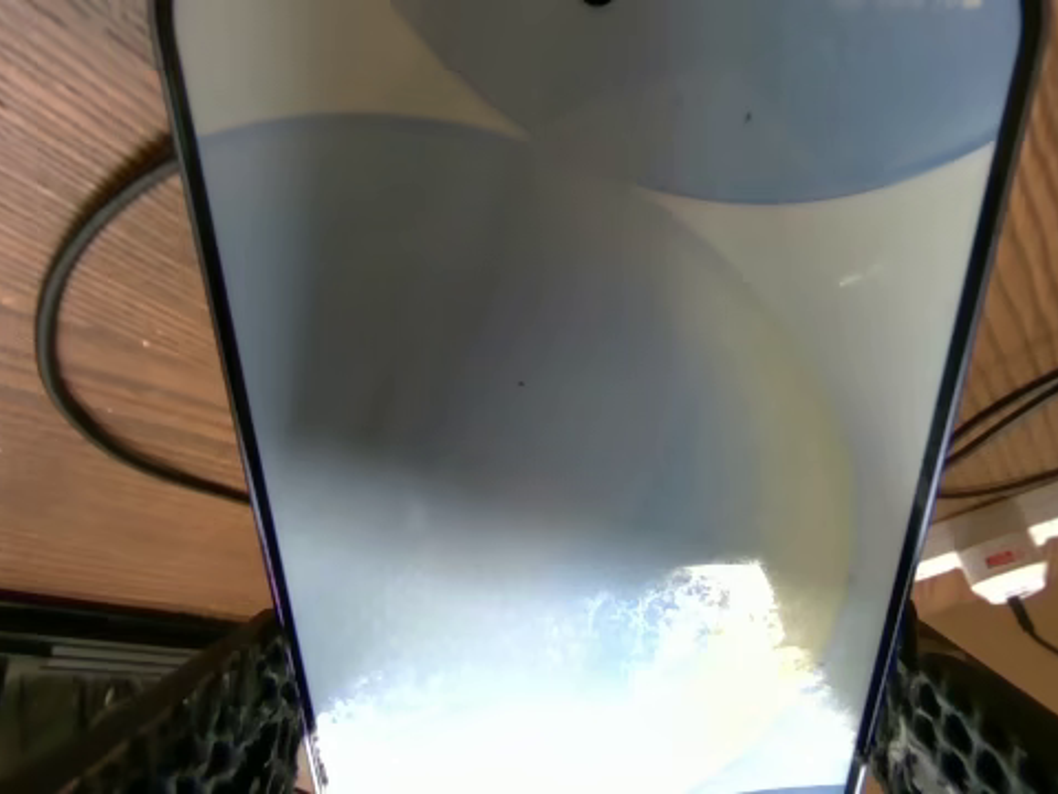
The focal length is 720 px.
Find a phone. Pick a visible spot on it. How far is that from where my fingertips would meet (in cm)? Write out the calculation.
Where the fingertips would meet: pixel (596, 652), depth ≈ 9.5 cm
Phone: pixel (598, 228), depth ≈ 6.7 cm
Ahead = object depth - fingertip depth = 6.7 - 9.5 = -2.8 cm
Right of the fingertips ≈ 0.0 cm
Down from the fingertips ≈ -5.0 cm
Total distance = sqrt(ahead^2 + right^2 + down^2) = sqrt((-2.8)^2 + 0.0^2 + (-5.0)^2) = 5.7 cm
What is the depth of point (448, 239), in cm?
6.7
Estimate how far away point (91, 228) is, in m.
0.166
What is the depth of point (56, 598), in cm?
34.7
